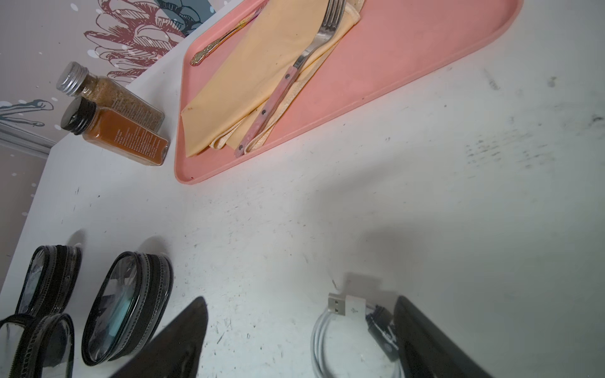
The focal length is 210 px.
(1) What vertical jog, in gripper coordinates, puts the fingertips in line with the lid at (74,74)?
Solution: Shift 8.7 cm up.
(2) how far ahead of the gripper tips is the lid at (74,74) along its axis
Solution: 23.9 cm from the fingertips.
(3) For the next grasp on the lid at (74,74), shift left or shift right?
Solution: Hmm, left.
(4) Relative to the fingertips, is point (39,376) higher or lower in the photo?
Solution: Point (39,376) is lower in the photo.
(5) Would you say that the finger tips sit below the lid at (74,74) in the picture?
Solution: Yes.
